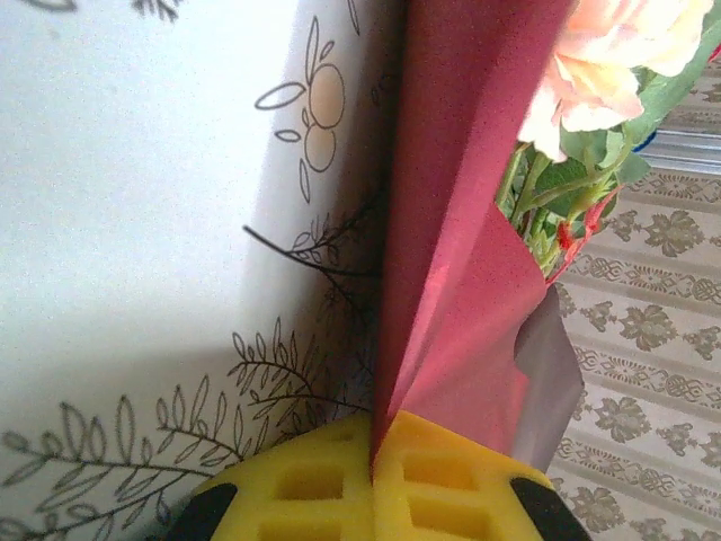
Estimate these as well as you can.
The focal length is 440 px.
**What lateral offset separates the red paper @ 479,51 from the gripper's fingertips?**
Right: 0.014 m.

